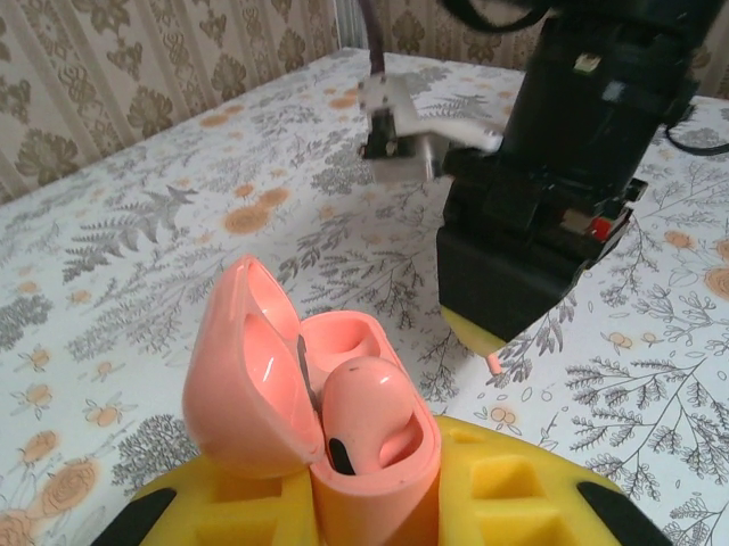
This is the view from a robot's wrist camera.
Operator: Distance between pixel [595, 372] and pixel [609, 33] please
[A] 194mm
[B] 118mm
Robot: [A]
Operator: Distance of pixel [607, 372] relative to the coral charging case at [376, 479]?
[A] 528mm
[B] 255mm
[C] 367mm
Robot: [B]
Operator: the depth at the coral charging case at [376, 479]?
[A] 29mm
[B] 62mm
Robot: [B]
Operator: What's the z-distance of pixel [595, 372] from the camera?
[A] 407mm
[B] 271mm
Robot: [B]
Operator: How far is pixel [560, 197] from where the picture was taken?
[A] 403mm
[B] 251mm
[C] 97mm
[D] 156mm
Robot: [D]
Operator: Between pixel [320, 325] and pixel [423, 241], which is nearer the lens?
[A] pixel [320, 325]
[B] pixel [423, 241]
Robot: [A]
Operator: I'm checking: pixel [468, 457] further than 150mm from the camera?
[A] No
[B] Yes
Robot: [A]
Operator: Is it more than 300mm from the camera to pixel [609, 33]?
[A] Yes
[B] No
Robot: [B]
